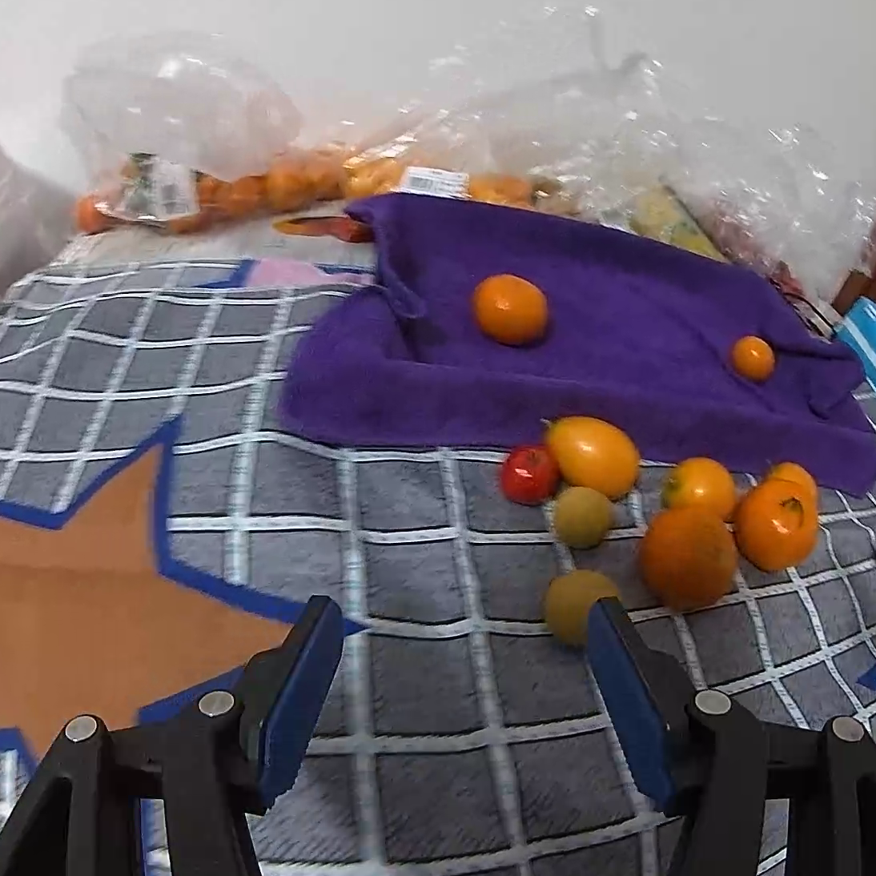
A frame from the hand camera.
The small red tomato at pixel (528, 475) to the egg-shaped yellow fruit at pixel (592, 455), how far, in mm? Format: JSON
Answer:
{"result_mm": 28}
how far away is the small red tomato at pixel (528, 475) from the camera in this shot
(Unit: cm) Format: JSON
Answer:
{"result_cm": 19}
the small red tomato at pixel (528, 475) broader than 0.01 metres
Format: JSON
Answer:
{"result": true}
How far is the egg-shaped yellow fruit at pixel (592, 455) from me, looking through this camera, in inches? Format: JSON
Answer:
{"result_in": 8}
